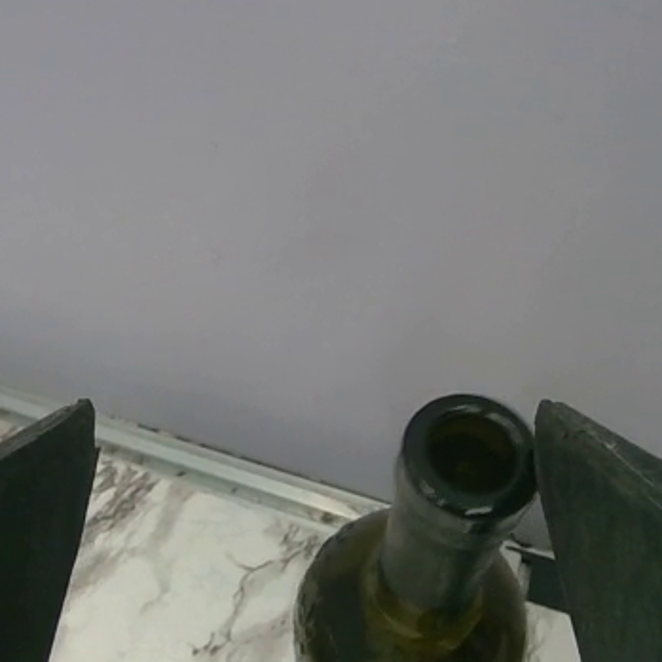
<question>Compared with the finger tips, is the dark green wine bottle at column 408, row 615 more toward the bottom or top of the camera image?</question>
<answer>bottom</answer>
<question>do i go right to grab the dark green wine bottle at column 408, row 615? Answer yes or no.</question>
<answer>yes</answer>
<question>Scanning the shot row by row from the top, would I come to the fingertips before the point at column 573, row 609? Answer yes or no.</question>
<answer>yes</answer>
